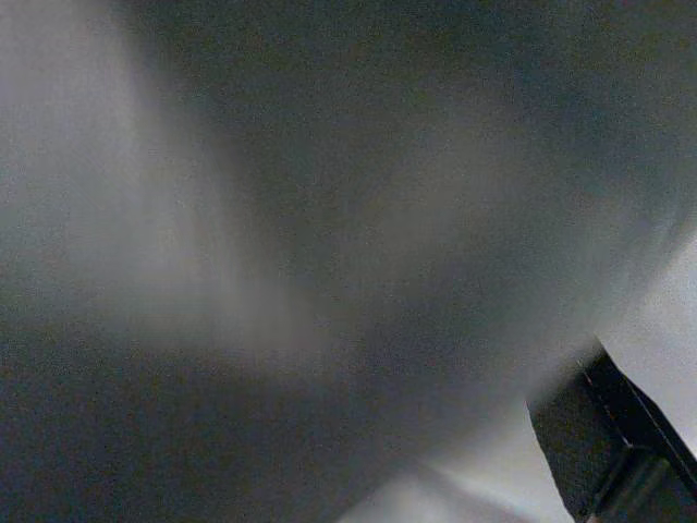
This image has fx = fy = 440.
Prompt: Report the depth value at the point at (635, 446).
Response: Around 7.1 centimetres.

